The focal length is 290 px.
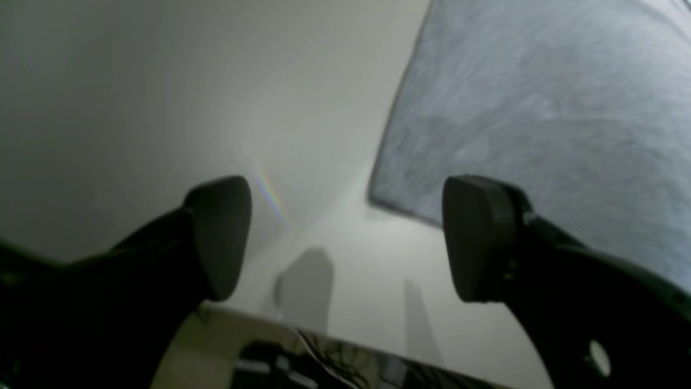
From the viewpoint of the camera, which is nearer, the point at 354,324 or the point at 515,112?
the point at 354,324

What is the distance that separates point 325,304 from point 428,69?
19.7cm

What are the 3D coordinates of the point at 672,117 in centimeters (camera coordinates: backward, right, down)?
(-27.1, 30.3, -7.6)

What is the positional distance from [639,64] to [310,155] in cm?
33.3

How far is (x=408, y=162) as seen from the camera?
217 millimetres

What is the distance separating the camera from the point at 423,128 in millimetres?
226

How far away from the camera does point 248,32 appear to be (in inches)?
8.76

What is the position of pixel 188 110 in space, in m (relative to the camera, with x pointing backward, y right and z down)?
(-0.202, -0.113, -0.060)

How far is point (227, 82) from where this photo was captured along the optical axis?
8.29 inches

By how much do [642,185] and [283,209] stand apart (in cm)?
29.9

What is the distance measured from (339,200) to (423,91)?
112 mm

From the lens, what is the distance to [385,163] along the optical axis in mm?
214

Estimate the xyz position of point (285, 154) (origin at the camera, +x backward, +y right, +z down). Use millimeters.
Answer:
(-204, -46, -30)

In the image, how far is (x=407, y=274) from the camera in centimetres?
19.9

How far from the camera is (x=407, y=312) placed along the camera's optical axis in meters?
0.19

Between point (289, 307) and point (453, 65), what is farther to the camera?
point (453, 65)

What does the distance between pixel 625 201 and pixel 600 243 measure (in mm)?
49

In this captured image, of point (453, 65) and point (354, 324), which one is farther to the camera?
point (453, 65)

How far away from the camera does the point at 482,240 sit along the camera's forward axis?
2.97 inches

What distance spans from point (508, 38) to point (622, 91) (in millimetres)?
119

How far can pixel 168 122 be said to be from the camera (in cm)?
19.9
